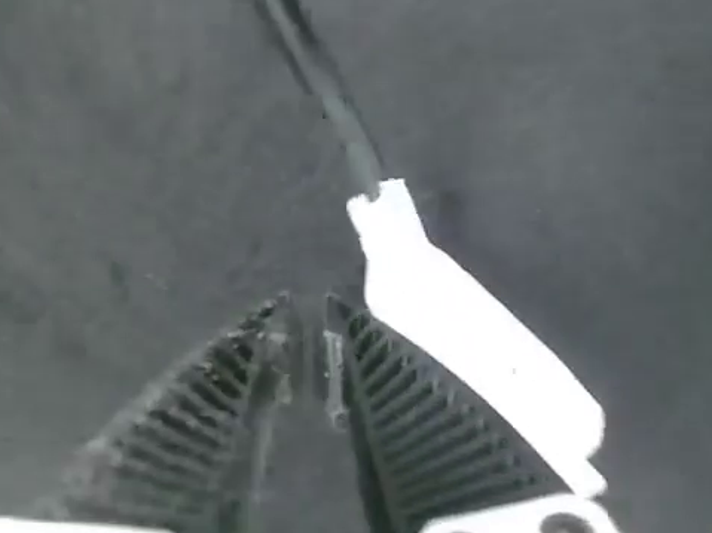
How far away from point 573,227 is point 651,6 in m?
0.054

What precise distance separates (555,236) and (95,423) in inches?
4.77

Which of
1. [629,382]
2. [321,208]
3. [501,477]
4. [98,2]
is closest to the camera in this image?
[501,477]

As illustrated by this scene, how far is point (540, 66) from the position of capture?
153 millimetres

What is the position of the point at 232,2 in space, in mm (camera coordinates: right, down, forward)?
(-26, -56, 139)

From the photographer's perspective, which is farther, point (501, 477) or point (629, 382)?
point (629, 382)

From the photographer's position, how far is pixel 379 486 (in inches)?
3.48

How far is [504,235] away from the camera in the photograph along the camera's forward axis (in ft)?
0.545

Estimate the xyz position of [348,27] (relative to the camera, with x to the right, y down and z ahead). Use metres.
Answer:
(-0.002, -0.052, 0.144)

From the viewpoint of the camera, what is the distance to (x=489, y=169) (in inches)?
6.30

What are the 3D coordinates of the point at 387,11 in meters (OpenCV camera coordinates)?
(0.007, -0.056, 0.144)

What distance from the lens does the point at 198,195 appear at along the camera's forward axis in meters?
0.152

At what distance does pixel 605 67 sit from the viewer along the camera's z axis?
15.5 cm

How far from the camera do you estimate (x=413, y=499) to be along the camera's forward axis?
3.35 inches

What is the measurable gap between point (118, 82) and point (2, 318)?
2.37 inches

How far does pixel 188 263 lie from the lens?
0.157 m

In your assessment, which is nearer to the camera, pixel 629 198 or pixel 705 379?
pixel 629 198

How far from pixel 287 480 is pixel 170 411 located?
0.089 m

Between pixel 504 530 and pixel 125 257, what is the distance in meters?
0.108

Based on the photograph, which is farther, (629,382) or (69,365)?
(629,382)

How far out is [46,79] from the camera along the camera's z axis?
139 millimetres

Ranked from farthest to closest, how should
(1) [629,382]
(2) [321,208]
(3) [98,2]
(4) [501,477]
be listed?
(1) [629,382] > (2) [321,208] > (3) [98,2] > (4) [501,477]

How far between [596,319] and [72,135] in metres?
0.135
